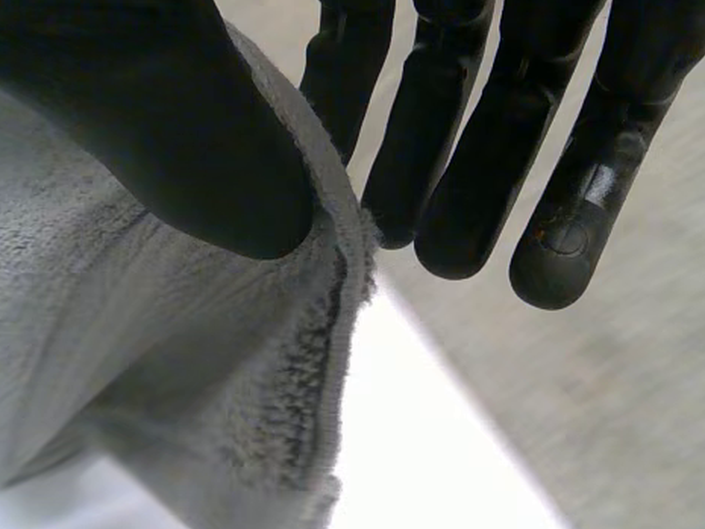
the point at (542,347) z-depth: 65.6 centimetres.
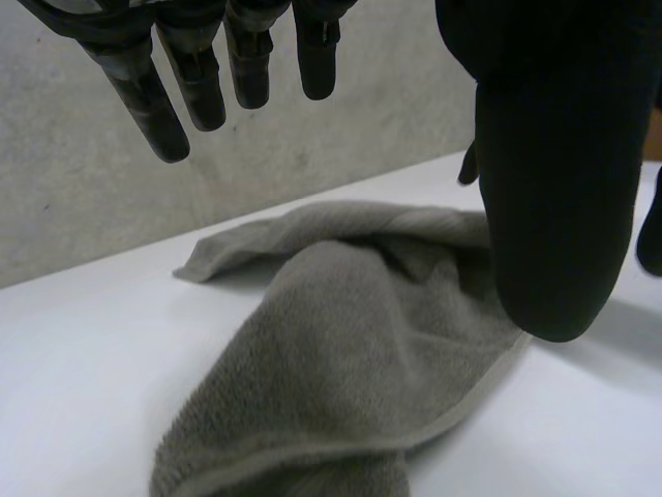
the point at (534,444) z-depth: 22.6 centimetres.
